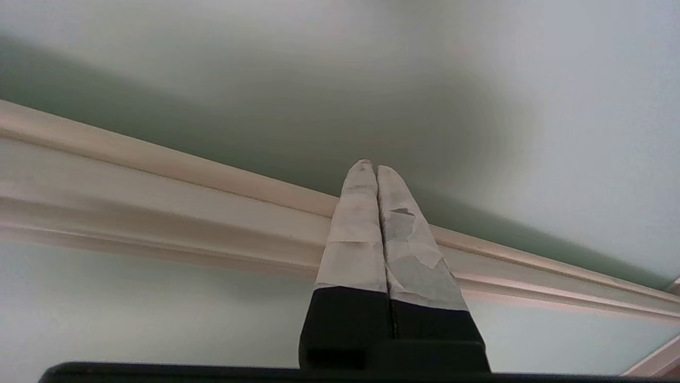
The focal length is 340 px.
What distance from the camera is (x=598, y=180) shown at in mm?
239
